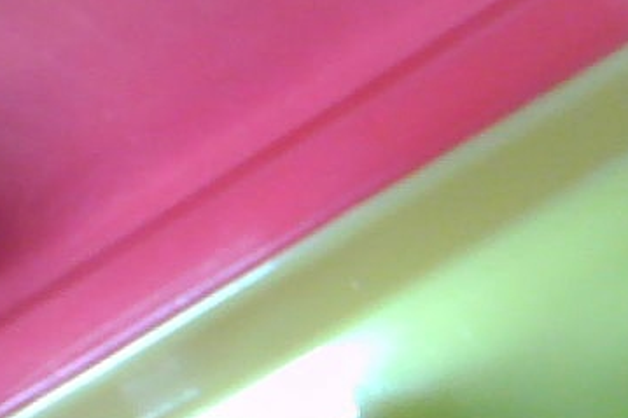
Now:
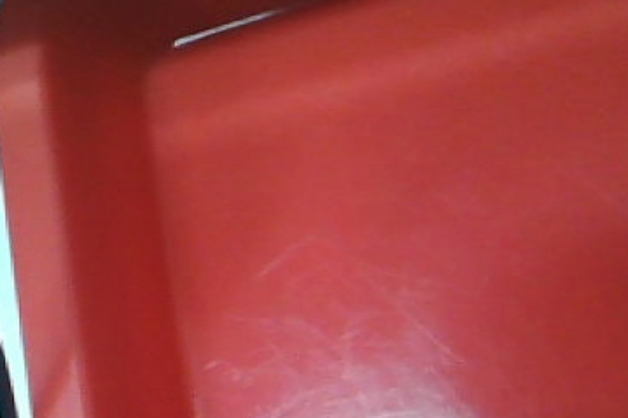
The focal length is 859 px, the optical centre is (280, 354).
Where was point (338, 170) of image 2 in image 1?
out of view
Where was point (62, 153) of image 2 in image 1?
out of view
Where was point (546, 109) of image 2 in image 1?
out of view
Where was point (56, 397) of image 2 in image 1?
out of view
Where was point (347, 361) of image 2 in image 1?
out of view
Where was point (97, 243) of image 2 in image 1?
out of view
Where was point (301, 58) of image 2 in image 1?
out of view
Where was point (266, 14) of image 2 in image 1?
out of view
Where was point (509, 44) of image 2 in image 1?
out of view
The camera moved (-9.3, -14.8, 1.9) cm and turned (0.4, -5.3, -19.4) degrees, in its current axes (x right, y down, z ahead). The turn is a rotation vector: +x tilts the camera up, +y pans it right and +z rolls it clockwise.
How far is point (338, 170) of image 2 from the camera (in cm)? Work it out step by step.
In image 1: out of view, so can't triangulate
Depth by eye ≈ 19.1 cm
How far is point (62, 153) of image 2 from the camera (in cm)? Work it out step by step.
In image 1: out of view, so can't triangulate
Depth by eye ≈ 18.2 cm
